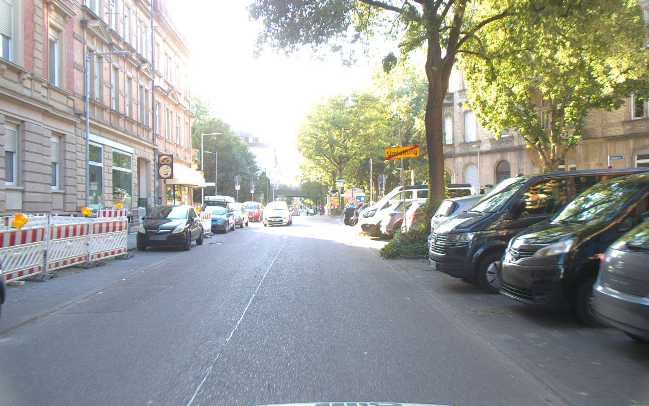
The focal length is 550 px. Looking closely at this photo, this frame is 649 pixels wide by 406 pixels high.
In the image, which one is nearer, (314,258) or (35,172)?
(314,258)

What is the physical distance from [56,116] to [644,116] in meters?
29.4

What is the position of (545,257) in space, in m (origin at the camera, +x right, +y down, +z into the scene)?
(2.66, 0.68, 6.72)

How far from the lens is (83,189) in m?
22.3

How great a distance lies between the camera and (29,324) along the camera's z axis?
25.0ft

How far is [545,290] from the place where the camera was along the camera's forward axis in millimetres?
6733

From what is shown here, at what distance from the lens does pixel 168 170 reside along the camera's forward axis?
3299cm

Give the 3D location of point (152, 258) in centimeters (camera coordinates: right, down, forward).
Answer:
(-516, 163, 1590)

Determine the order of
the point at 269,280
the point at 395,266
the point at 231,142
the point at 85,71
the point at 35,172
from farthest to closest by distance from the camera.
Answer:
the point at 231,142, the point at 85,71, the point at 35,172, the point at 395,266, the point at 269,280

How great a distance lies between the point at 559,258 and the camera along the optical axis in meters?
6.63

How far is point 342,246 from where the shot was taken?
62.3 feet

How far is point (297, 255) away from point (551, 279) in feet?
32.6

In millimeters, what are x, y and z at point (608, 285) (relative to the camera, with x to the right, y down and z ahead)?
(2818, 829, 5517)

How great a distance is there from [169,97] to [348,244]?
2050 centimetres

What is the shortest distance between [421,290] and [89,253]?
8609mm

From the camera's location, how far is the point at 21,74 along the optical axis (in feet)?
57.3

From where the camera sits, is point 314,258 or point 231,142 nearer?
point 314,258

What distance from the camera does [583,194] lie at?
26.5ft

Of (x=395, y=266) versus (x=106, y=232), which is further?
(x=106, y=232)

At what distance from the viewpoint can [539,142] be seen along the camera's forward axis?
3081 centimetres

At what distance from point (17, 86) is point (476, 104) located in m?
21.8

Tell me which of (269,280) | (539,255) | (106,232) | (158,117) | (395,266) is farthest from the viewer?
(158,117)

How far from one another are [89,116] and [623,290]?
72.2 feet
